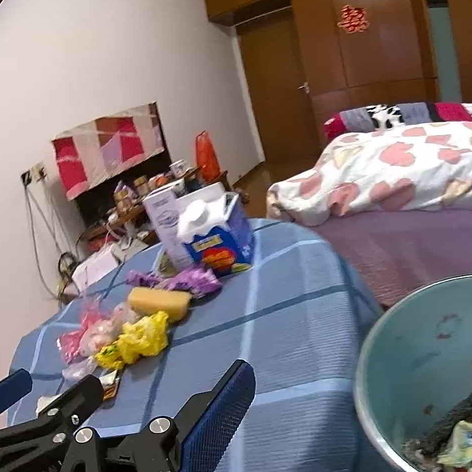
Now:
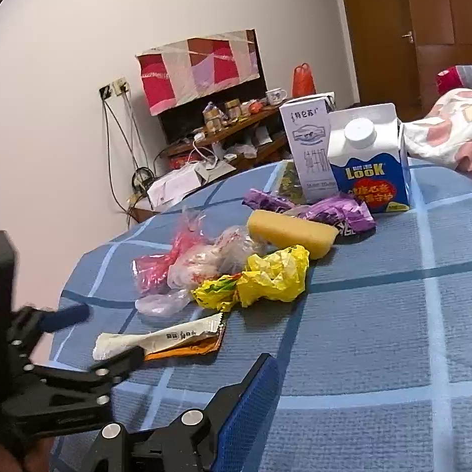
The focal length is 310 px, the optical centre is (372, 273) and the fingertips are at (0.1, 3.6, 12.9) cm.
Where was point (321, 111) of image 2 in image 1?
[171, 199]
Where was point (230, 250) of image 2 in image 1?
[119, 321]
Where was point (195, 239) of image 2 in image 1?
[95, 316]
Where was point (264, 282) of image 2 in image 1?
[132, 342]
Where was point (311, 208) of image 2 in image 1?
[172, 280]
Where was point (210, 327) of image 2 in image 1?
[108, 380]
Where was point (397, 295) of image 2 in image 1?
[225, 339]
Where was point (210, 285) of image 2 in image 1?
[105, 349]
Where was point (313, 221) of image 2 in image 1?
[173, 290]
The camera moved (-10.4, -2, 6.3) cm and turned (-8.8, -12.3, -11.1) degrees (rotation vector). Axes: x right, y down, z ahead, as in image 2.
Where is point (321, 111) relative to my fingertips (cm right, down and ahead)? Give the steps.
Same point in image 1: (171, 199)
Lens distortion: too large to triangulate
Depth by eye: about 29.2 cm
Right of the camera: about -5.5 cm
Down from the camera: about -17.1 cm
From the fingertips = (right, down, depth) - fingertips = (-5.5, -17.1, 29.2) - (0.1, 3.6, 12.9) = (-5.6, -20.7, 16.3) cm
Between the fingers? no
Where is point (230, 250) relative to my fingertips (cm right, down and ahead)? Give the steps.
Same point in image 1: (119, 321)
Lens distortion: too large to triangulate
Depth by eye: about 27.5 cm
Right of the camera: about -13.7 cm
Down from the camera: about -2.3 cm
From the fingertips = (right, down, depth) - fingertips = (-13.7, -2.3, 27.5) - (0.1, 3.6, 12.9) = (-13.8, -5.9, 14.6) cm
Between the fingers? no
